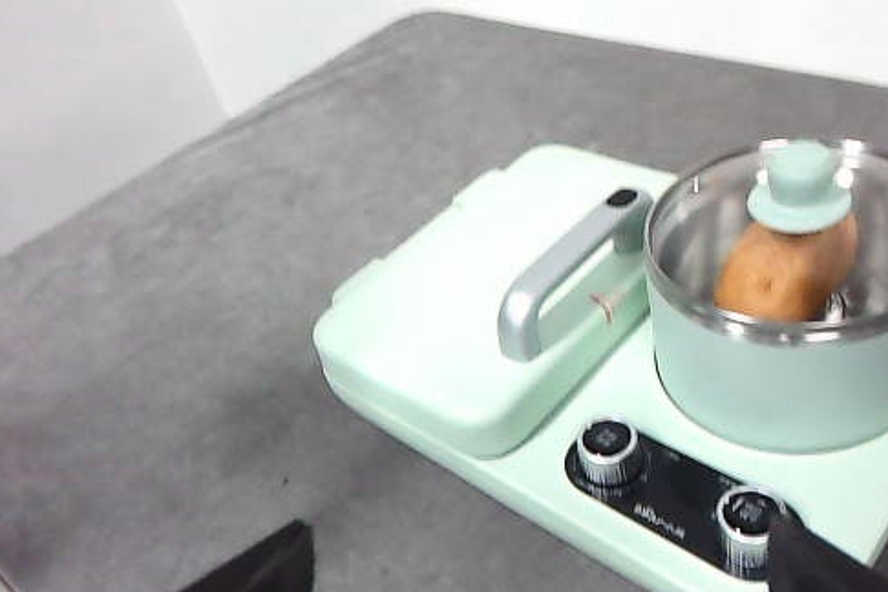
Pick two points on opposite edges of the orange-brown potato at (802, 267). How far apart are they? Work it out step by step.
Actual size ≈ 6.6 cm
Endpoints: (724, 267), (850, 267)
Size in pixels = 850 − 724 = 126 px
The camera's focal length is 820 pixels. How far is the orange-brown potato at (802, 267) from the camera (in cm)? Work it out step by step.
Depth = focal length × actual size / size in pixels = 820 × 6.6 / 126 = 43.0 cm
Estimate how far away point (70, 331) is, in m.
0.716
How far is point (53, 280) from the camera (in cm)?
77.9
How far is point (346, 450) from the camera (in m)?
0.564
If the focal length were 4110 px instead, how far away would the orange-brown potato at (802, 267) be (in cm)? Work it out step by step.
Depth = focal length × actual size / size in pixels = 4110 × 6.6 / 126 = 215.3 cm
